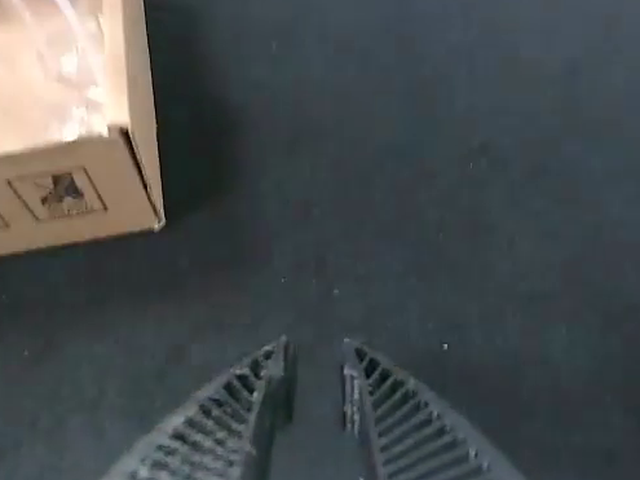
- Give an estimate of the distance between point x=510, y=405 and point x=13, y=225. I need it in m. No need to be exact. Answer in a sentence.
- Point x=510, y=405 and point x=13, y=225 are 0.17 metres apart.
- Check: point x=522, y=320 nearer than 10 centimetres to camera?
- nope
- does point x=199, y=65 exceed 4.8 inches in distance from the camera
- yep
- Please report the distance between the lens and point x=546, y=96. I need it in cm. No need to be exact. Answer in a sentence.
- The camera is separated from point x=546, y=96 by 24 centimetres.
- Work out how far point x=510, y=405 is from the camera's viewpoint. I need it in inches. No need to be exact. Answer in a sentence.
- The distance between the lens and point x=510, y=405 is 7 inches.
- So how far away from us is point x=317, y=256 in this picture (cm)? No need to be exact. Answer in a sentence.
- Along the camera's viewing axis, point x=317, y=256 is 20 centimetres out.
